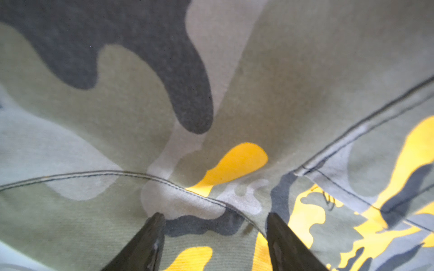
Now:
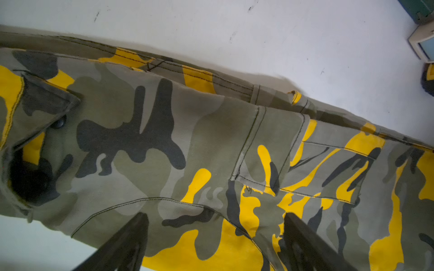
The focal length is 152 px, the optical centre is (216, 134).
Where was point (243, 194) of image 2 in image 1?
[302, 200]
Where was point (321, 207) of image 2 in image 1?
[421, 243]
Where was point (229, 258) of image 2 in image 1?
out of view
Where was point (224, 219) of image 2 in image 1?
[259, 235]
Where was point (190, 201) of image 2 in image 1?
[205, 193]
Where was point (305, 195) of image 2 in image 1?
[414, 224]
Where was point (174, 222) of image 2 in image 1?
[169, 226]
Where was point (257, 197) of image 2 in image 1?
[324, 208]
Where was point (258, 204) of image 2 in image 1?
[321, 220]
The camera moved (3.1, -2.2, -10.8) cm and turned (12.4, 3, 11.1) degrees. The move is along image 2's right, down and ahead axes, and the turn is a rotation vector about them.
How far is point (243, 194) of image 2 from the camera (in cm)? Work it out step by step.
Match in image 1: (302, 200)
Lens distortion: small, but non-square pixels can throw off triangulation
Depth by eye ≈ 21.6 cm
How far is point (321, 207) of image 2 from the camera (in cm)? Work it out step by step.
Match in image 1: (421, 243)
Lens distortion: small, but non-square pixels can throw off triangulation
Depth by eye ≈ 23.2 cm
